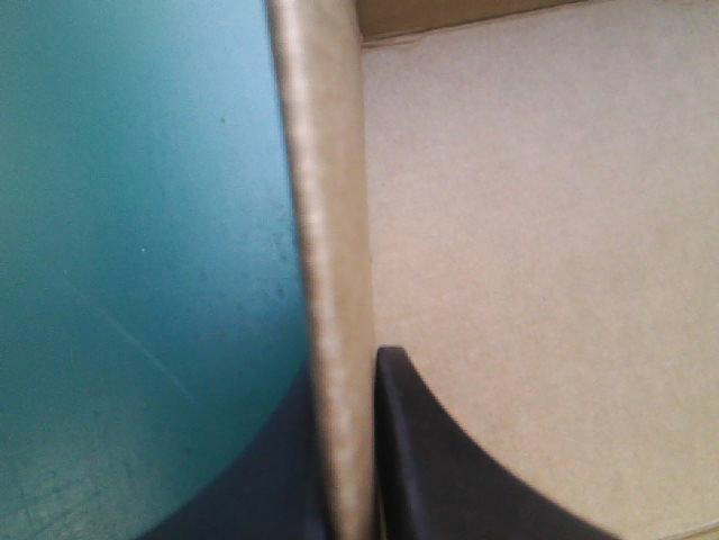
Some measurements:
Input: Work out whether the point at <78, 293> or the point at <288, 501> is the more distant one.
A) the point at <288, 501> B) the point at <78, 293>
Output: B
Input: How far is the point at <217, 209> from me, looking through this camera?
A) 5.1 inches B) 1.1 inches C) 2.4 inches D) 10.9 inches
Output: D
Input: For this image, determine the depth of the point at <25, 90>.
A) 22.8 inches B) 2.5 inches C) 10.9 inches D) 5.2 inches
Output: C
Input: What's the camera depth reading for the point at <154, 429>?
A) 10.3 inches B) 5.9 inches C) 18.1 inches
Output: A
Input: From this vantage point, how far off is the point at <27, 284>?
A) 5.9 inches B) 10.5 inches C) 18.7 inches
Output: B
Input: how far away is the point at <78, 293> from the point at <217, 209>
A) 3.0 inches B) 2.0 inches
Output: A
